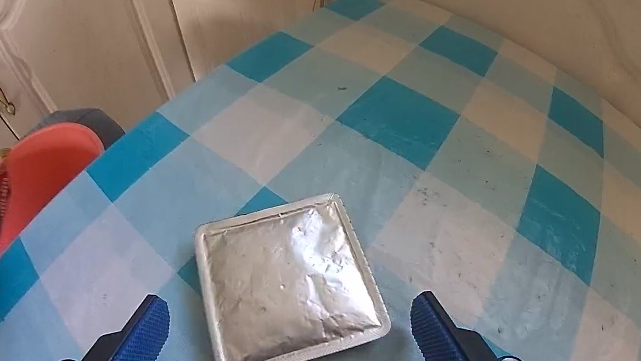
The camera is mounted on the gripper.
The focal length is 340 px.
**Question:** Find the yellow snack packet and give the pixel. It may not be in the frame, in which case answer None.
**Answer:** None

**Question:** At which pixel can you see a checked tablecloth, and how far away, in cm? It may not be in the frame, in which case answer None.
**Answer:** [483, 151], 16.6 cm

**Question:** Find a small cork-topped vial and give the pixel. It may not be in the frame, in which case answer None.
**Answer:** None

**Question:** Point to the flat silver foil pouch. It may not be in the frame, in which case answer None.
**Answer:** [291, 283]

